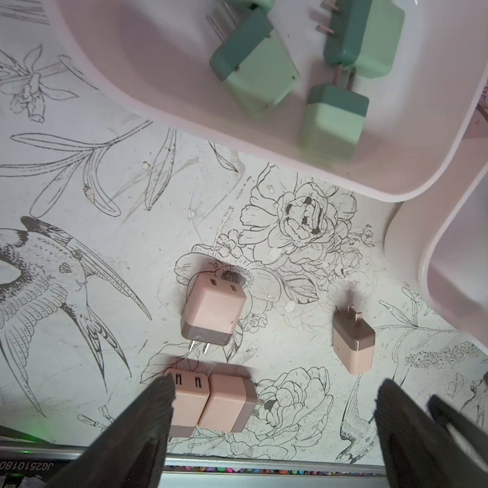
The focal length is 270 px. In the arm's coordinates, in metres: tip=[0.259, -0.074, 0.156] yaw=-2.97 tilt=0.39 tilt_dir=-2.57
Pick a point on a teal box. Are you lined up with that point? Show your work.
Teal box: pixel (336, 107)
Going straight down, the gripper lands at: (214, 247)
Offset right in the image ≈ 0.088 m
Offset up in the image ≈ 0.099 m
Image right, in the arm's axes = (cos(yaw), sin(yaw)) = (cos(-2.97), sin(-2.97)) = (-0.985, -0.171)
Image up, in the arm's axes = (-sin(yaw), cos(yaw)) = (0.171, -0.985)
Move = offset right × image right + offset up × image up = 0.088 × (-0.985, -0.171) + 0.099 × (0.171, -0.985) = (-0.070, -0.113) m
New position = tip + move = (0.259, -0.074) + (-0.070, -0.113) = (0.189, -0.187) m
Length of the move = √((-0.070)² + (-0.113)²) = 0.133 m
Lined up (within 0.02 m)? 0.133 ≥ 0.02, so no
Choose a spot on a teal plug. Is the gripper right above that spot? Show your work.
Teal plug: pixel (367, 22)
Going straight down, the gripper lands at: (214, 247)
Offset right in the image ≈ 0.108 m
Offset up in the image ≈ 0.149 m
Image right, in the arm's axes = (cos(yaw), sin(yaw)) = (cos(-2.97), sin(-2.97)) = (-0.985, -0.171)
Image up, in the arm's axes = (-sin(yaw), cos(yaw)) = (0.171, -0.985)
Move = offset right × image right + offset up × image up = 0.108 × (-0.985, -0.171) + 0.149 × (0.171, -0.985) = (-0.081, -0.165) m
New position = tip + move = (0.259, -0.074) + (-0.081, -0.165) = (0.178, -0.239) m
Length of the move = √((-0.081)² + (-0.165)²) = 0.184 m
Lined up (within 0.02 m)? 0.184 ≥ 0.02, so no
